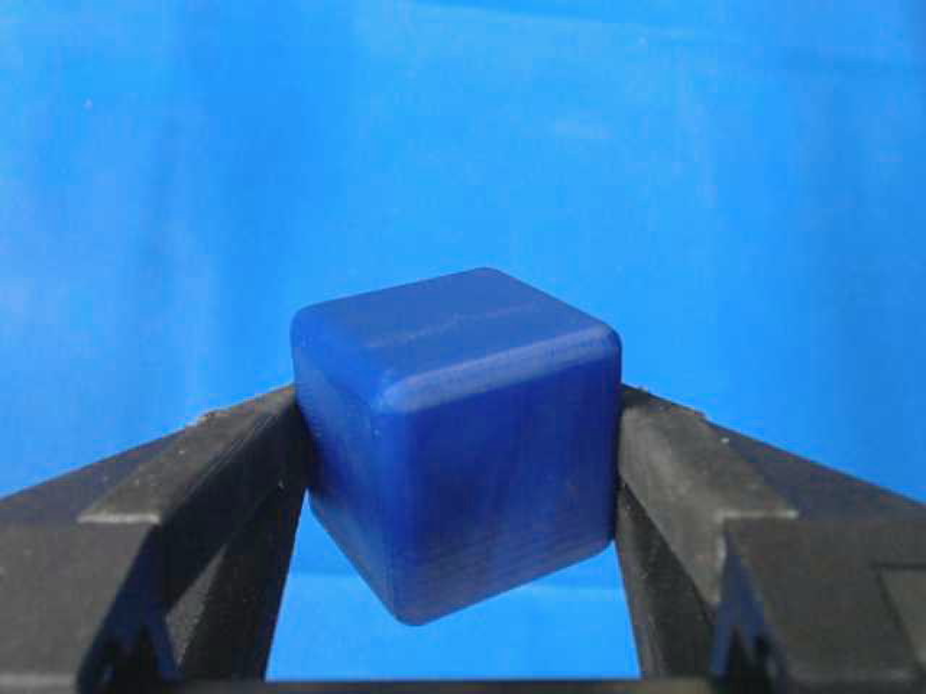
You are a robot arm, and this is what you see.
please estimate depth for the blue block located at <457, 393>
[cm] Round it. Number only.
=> 12
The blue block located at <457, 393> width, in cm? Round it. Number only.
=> 5
